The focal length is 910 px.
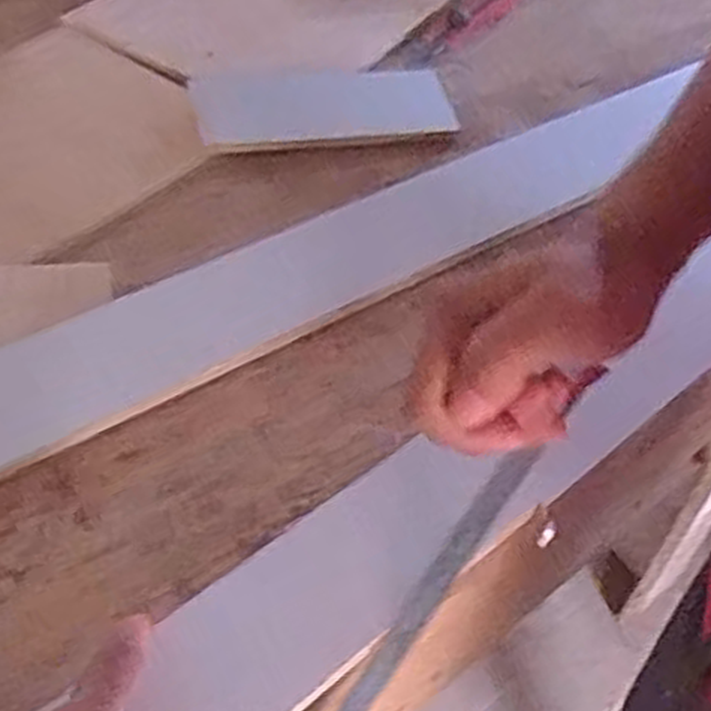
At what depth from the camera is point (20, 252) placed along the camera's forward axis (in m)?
0.63

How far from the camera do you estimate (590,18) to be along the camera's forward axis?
891mm

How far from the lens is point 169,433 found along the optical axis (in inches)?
21.94

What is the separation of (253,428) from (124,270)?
0.484 feet

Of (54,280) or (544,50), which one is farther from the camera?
(544,50)

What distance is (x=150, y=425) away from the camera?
55.8 cm

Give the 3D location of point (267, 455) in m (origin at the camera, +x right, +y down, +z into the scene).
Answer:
(-0.053, 0.061, 0.553)

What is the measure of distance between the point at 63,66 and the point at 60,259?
0.747 ft

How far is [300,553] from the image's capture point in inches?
19.08

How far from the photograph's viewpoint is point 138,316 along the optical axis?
1.998 feet

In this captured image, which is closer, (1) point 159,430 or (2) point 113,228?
(1) point 159,430

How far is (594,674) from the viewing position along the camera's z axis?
48.77 inches

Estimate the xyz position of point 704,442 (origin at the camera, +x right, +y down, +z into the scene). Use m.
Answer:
(0.296, 0.074, 0.762)

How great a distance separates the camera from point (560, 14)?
2.902 ft

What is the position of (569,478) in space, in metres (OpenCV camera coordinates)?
(0.122, 0.070, 0.511)

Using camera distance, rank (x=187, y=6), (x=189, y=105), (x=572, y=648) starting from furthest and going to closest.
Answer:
(x=572, y=648)
(x=187, y=6)
(x=189, y=105)

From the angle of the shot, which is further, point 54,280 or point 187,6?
point 187,6

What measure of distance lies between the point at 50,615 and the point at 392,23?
612mm

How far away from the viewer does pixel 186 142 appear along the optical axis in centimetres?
72.2

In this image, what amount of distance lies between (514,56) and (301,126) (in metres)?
0.24

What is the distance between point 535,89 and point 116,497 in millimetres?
523

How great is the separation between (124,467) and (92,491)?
0.91 inches

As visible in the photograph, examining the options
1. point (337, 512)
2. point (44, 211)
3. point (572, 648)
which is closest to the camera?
point (337, 512)
